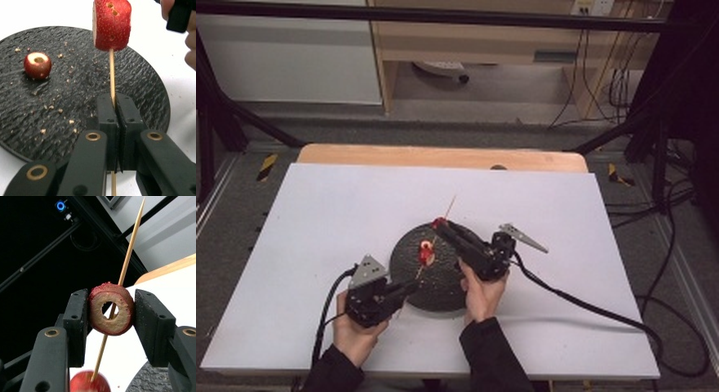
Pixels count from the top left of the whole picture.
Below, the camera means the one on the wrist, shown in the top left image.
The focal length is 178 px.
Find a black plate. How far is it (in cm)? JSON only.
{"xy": [2, 110], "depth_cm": 15.4}
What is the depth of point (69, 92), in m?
0.196
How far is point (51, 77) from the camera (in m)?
0.205
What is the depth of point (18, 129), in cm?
14.6
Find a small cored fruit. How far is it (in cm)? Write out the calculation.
Pixel: (37, 64)
Endpoints: (37, 51), (37, 79)
Size in the image = 79 − 51 = 28 px
True size ≈ 3.1 cm
Depth = focal length × true size ÷ size in the image = 178 × 3.1 ÷ 28 = 19.7 cm
